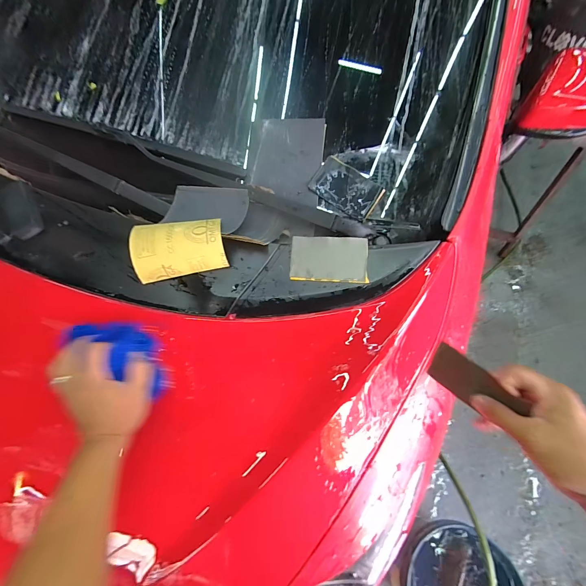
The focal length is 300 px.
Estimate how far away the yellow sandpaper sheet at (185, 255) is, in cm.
46.4
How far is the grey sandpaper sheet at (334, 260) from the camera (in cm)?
46.7
